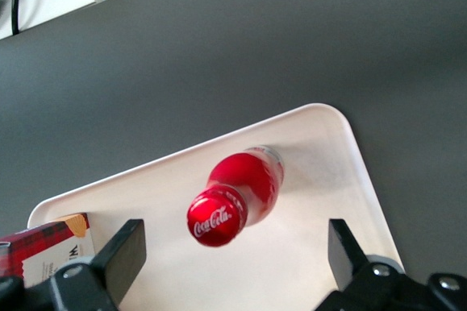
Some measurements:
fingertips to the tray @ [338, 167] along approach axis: 16 cm
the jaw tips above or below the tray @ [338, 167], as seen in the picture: below
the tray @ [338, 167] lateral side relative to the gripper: right
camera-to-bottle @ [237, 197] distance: 16 cm
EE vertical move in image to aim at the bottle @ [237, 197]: up
